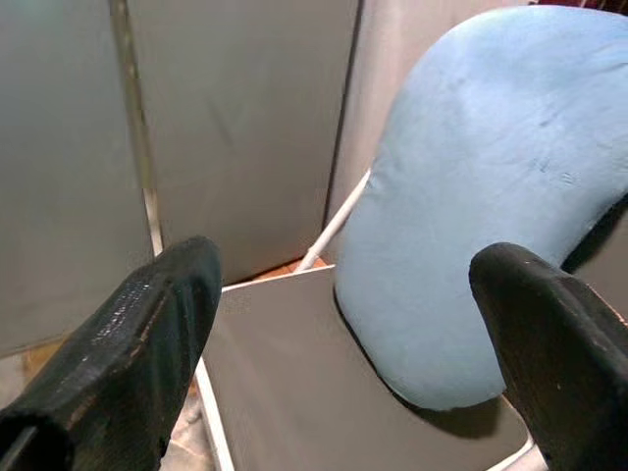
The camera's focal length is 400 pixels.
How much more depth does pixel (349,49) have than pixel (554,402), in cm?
73.8
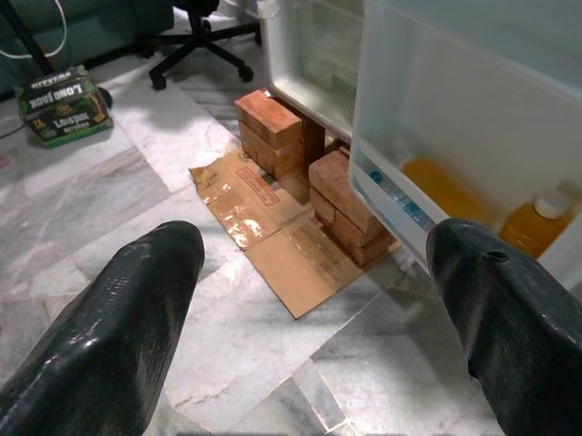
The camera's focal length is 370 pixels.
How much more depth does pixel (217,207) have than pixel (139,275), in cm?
100.3
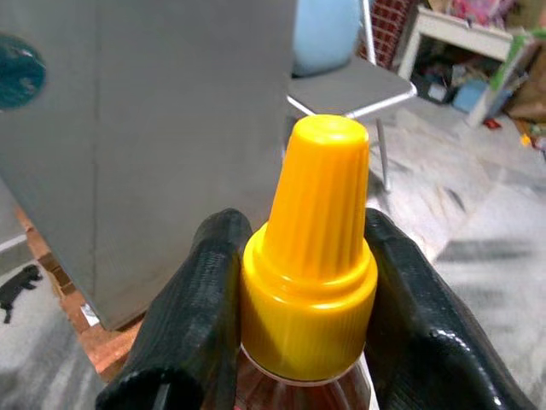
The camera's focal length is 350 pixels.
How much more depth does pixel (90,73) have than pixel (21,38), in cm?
5.7
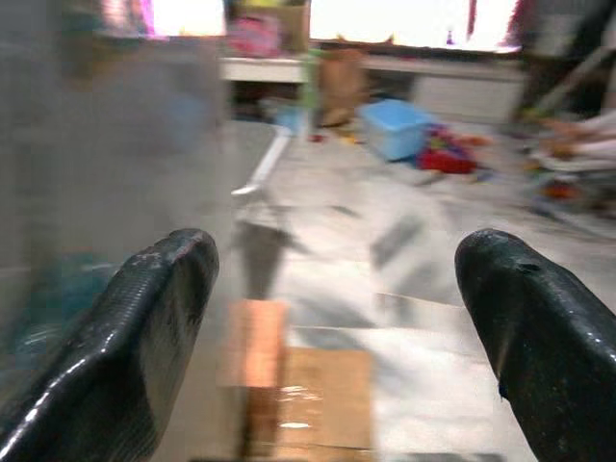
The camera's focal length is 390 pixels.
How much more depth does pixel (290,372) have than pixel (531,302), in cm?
87.4
